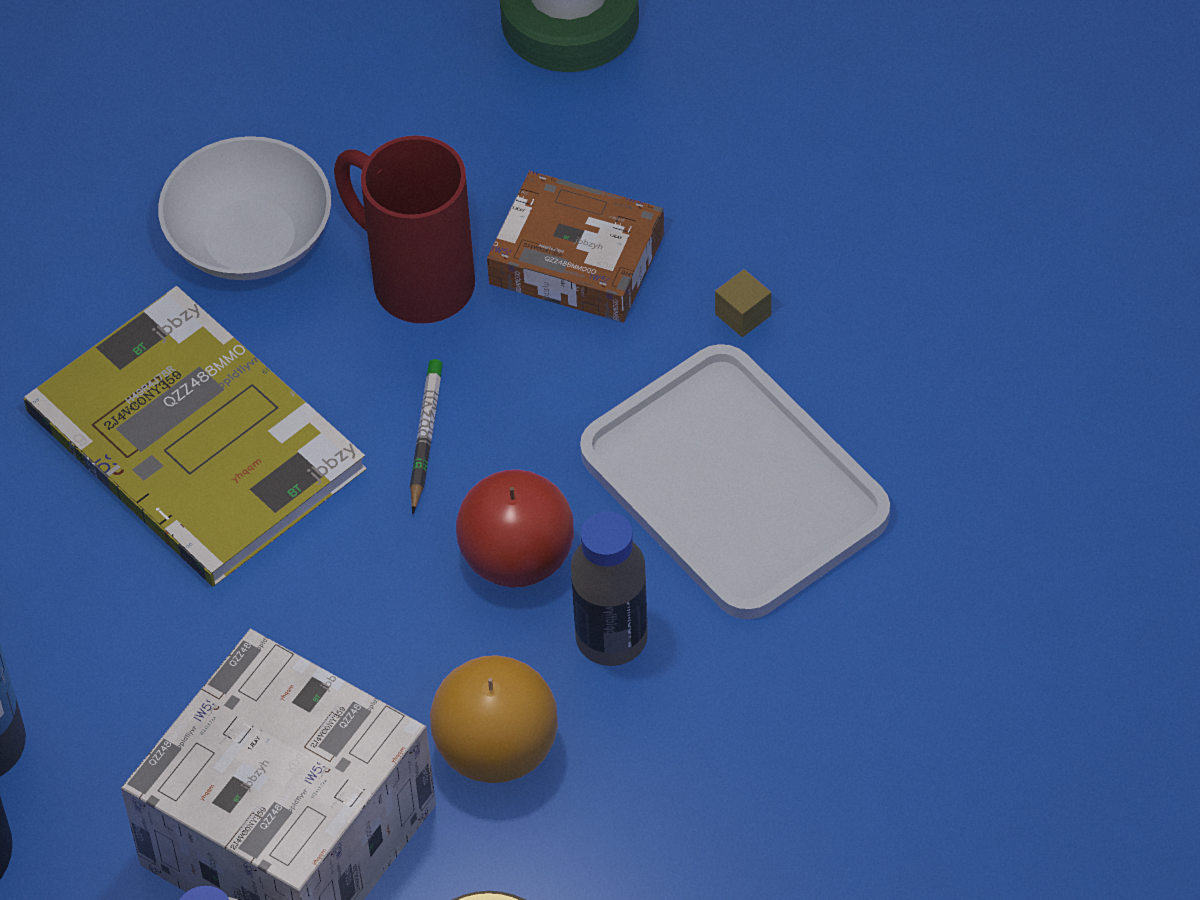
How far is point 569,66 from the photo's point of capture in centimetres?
273.7

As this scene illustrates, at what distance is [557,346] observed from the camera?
2.620m

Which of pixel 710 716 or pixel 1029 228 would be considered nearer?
pixel 710 716

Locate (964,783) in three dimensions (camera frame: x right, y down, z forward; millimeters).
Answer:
(215, 196, 2432)

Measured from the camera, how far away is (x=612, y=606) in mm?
2430

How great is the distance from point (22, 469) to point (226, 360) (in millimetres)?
145

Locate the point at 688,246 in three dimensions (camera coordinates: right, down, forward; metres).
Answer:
(0.057, -0.131, 2.662)

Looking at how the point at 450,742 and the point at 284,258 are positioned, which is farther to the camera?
the point at 284,258

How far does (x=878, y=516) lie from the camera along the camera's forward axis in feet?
8.288

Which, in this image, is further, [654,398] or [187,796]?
[654,398]

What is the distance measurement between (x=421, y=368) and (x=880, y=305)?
0.295 m

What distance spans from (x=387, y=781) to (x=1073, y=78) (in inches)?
28.58

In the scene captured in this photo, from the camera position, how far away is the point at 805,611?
250.3 cm

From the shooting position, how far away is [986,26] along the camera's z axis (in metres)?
2.759

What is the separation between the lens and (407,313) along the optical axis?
2627 millimetres

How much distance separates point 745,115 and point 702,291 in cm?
14.7

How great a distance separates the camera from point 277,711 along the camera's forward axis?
2366 millimetres
